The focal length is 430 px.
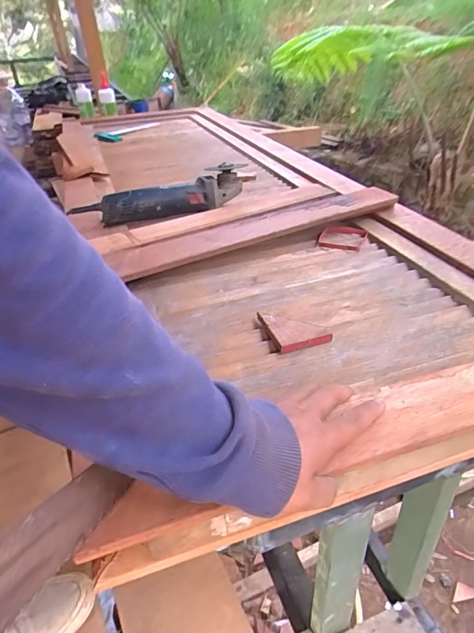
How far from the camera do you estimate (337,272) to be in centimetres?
62.9

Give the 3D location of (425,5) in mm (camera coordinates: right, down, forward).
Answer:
(997, -1640, 2295)

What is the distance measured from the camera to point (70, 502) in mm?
288

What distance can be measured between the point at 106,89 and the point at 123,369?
79.55 inches

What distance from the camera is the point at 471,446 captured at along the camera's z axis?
39.4cm

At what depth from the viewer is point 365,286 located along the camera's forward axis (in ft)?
1.943

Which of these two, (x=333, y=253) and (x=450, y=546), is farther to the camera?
(x=450, y=546)

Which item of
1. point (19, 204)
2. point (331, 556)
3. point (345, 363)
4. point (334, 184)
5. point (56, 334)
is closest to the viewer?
point (19, 204)

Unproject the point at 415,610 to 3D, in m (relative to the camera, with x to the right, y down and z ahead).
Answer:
(0.293, 0.481, 0.712)

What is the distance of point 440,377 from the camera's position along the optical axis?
413 millimetres

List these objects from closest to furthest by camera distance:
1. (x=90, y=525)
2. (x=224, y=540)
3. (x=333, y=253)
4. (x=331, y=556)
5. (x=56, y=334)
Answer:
(x=56, y=334), (x=90, y=525), (x=224, y=540), (x=331, y=556), (x=333, y=253)

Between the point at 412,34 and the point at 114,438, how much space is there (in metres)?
2.194

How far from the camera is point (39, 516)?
0.271 metres

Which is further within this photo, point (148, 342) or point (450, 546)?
point (450, 546)

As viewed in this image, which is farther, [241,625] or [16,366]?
[241,625]

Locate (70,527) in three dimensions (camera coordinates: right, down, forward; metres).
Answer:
(-0.112, 0.141, 0.291)

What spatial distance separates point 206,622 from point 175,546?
0.477 meters

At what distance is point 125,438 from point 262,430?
9.7cm

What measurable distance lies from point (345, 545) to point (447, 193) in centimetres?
209.8

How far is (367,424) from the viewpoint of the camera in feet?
1.182

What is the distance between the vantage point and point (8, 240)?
0.192 m

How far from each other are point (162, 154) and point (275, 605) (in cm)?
139.1

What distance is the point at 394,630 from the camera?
687 millimetres
